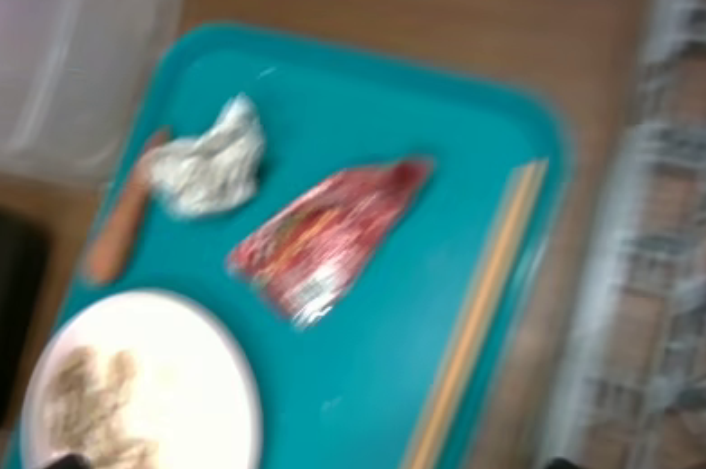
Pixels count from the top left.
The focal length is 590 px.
**Question:** What is the longest measurement of the red crinkled snack wrapper located at x=304, y=257 (meters)?
**Answer:** 0.113

**Question:** Looking at the picture, what's the actual width of the red crinkled snack wrapper located at x=304, y=257 (meters)?
**Answer:** 0.058

**Question:** For this image, determine the depth of the red crinkled snack wrapper located at x=304, y=257. Answer in meters.
**Answer:** 0.378

